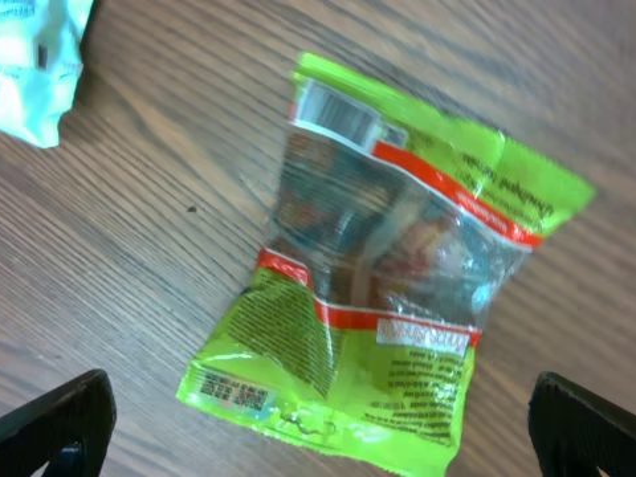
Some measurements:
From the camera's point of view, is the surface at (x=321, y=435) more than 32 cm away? No
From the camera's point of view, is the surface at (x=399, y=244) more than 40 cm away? No
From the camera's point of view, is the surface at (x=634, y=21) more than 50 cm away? No
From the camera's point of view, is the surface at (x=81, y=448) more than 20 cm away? No
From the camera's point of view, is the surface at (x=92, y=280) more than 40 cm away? No
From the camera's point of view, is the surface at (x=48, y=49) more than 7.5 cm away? Yes
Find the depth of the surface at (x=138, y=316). ~24.1 cm
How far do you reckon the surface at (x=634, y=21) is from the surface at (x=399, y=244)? ~14.7 cm
